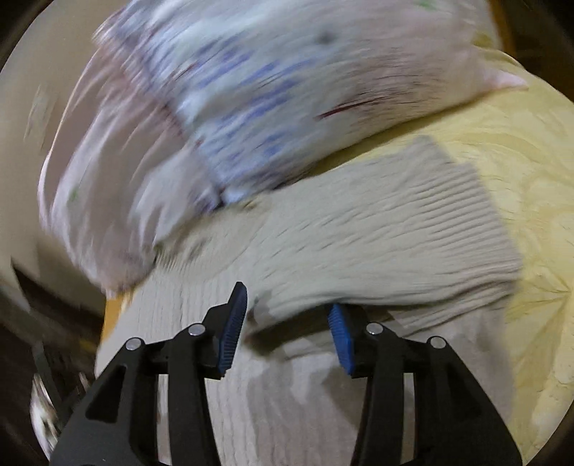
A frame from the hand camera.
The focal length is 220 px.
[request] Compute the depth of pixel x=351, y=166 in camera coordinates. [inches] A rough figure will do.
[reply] About 8 in.
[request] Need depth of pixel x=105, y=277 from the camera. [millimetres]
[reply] About 353 mm.
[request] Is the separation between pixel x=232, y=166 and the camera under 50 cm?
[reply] yep
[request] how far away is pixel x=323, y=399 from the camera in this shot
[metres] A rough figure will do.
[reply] Close to 0.11 m.
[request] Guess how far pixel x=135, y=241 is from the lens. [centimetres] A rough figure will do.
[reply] Around 31 cm.
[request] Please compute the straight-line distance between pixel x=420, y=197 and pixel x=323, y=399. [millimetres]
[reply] 157 mm
